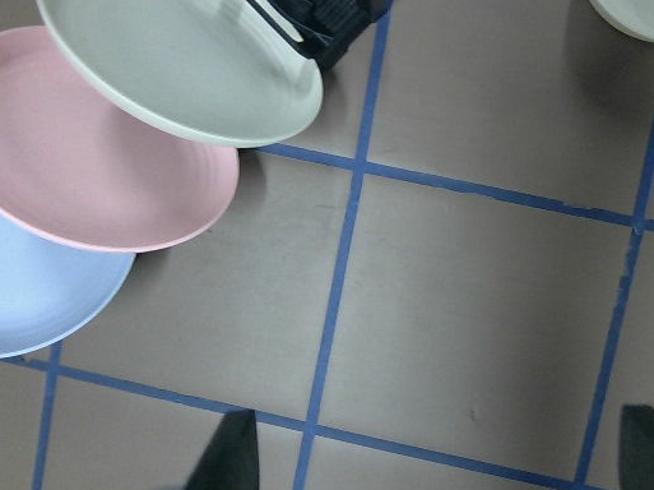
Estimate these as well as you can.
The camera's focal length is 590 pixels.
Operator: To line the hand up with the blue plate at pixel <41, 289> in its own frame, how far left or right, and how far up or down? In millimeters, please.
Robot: Left 298 mm, down 44 mm
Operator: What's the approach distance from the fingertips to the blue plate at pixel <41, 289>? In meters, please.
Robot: 0.316 m
